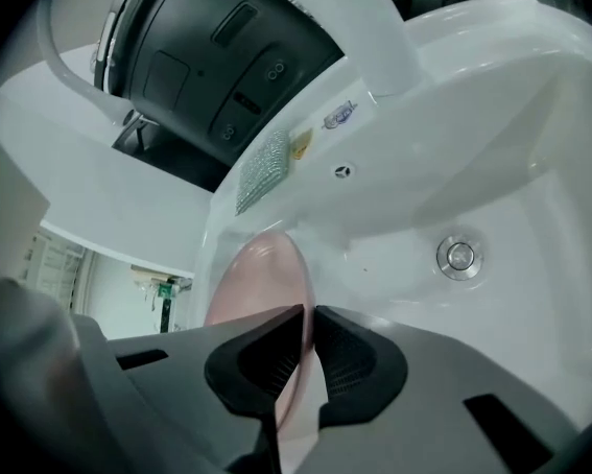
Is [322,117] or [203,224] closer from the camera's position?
[322,117]

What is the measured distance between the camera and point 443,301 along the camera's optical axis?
0.469ft

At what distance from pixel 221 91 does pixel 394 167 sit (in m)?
0.476

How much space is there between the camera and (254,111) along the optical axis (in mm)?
368

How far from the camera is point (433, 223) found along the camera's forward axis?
162 millimetres

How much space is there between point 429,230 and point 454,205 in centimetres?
4.7

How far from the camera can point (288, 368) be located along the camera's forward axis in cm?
8.8

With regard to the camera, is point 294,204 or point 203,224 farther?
point 203,224

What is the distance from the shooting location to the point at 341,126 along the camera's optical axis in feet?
0.407

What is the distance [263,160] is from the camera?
0.202 meters

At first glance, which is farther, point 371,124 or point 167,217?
point 167,217

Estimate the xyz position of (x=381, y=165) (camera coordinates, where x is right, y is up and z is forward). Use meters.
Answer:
(0.083, 0.070, 0.131)

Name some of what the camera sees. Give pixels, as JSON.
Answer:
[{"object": "drain", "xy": [457, 256]}]

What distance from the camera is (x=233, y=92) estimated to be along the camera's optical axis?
1.029 ft

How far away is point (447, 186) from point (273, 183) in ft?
0.678

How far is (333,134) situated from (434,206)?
151 mm

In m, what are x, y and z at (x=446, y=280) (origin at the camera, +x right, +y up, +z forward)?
(0.187, -0.059, 0.145)

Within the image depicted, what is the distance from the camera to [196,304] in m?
0.302
